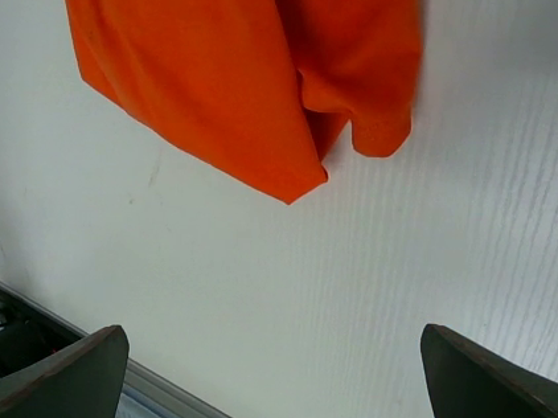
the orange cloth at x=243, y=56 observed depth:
9.1 inches
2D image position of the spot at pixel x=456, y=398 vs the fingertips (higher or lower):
Lower
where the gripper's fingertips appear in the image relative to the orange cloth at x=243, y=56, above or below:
Below
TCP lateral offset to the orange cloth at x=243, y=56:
Left: 0.5 inches
